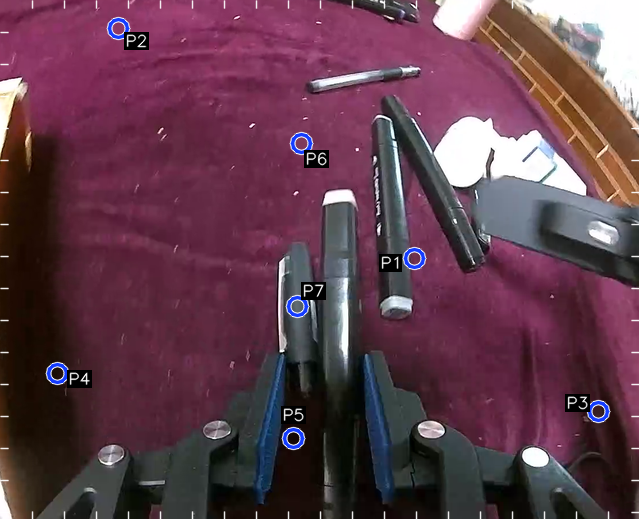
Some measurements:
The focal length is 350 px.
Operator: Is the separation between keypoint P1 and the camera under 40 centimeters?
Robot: Yes
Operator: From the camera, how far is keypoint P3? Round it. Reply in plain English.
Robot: Relative to the camera, keypoint P3 sits at a depth of 18 centimeters.
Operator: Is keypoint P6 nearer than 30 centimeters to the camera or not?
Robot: Yes
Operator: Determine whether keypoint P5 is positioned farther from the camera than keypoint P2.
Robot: No
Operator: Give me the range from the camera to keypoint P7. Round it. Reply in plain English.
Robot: The picture puts keypoint P7 at a depth of 13 centimeters.
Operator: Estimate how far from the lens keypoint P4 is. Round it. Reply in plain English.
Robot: Keypoint P4 lies at roughly 10 centimeters from the camera.
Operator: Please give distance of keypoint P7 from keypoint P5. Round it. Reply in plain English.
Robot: The Euclidean distance from keypoint P7 to keypoint P5 measures 5 centimeters.
